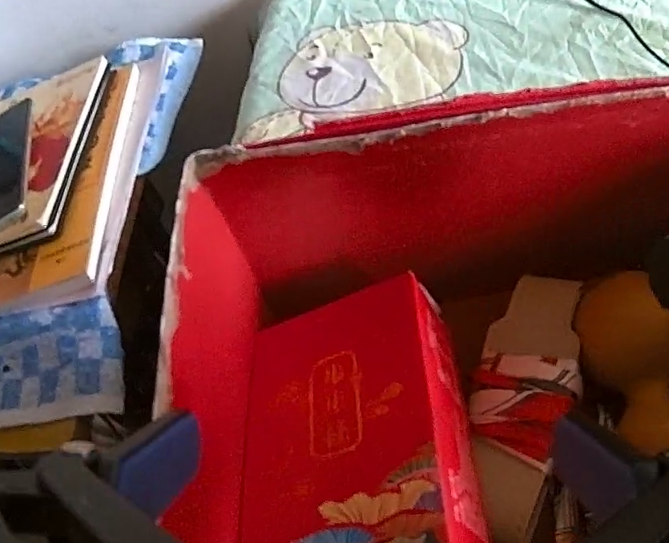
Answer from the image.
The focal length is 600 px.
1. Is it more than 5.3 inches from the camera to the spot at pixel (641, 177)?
Yes
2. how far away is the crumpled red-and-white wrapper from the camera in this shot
9.3 inches
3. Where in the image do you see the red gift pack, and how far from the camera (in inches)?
(356, 406), 8.5 inches
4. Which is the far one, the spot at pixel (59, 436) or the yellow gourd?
The spot at pixel (59, 436)
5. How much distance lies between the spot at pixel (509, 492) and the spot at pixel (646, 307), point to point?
3.8 inches
